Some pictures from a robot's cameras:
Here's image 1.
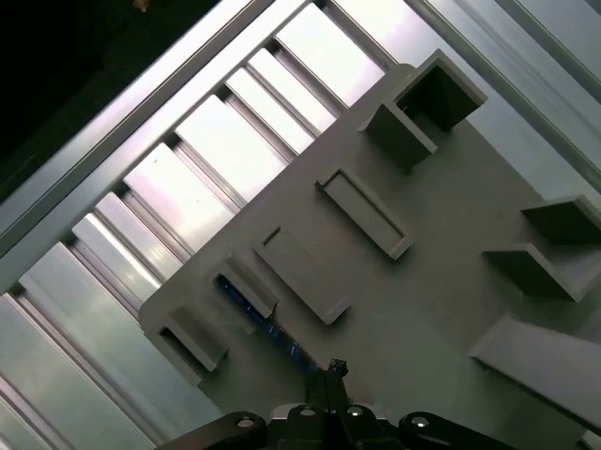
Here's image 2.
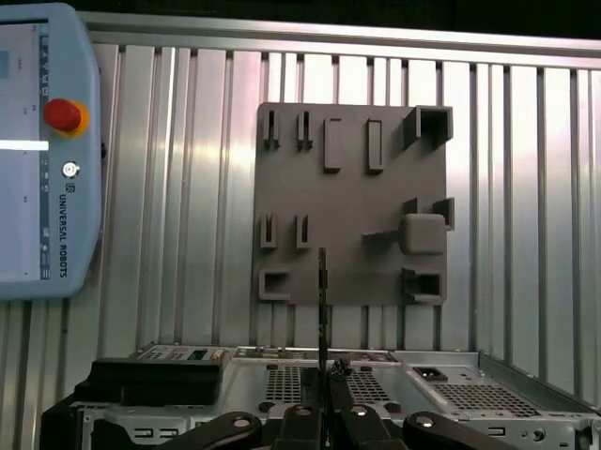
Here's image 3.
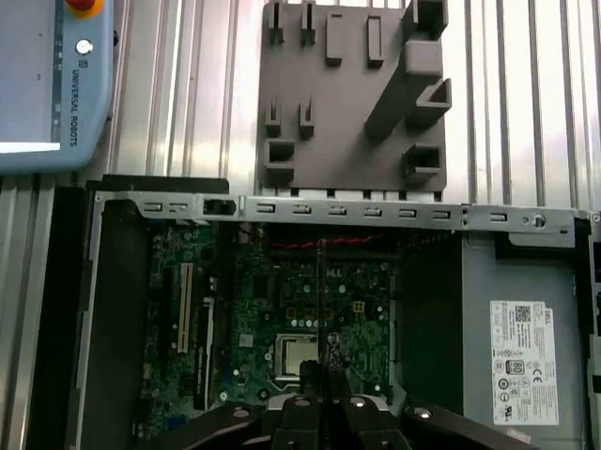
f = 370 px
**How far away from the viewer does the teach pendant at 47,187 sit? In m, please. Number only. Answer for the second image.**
0.359

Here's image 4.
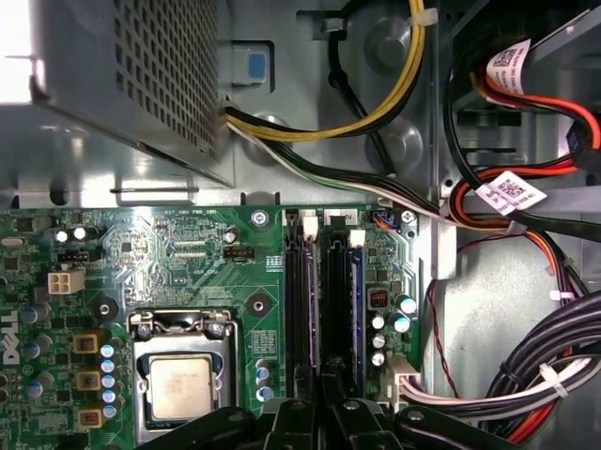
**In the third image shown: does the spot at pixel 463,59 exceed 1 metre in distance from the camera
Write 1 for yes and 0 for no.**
0

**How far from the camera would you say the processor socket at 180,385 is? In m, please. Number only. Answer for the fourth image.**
0.178

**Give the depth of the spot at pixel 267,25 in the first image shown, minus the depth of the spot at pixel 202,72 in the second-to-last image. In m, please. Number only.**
-0.203

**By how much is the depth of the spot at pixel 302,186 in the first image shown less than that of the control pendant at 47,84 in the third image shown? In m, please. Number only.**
0.168

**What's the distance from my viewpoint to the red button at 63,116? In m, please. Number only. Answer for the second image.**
0.338

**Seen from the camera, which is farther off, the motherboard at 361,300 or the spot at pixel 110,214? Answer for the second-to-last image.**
motherboard at 361,300

